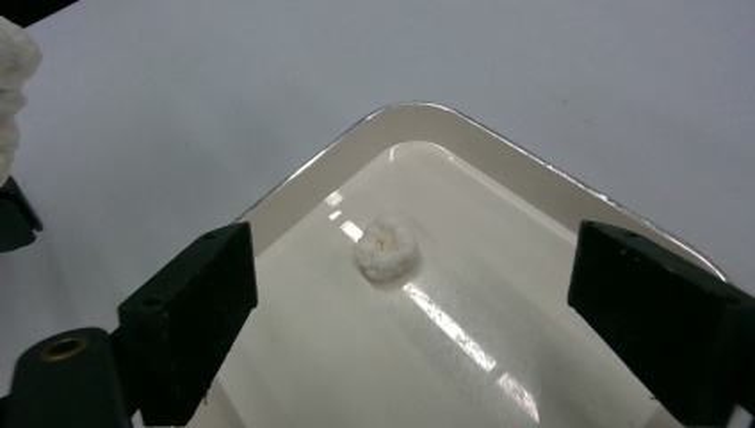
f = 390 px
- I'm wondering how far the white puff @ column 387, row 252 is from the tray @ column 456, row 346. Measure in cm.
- 3.9 cm
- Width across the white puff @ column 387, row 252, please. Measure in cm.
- 2.3 cm
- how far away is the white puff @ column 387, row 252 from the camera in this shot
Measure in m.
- 0.139 m
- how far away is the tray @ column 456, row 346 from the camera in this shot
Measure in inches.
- 5.1 in
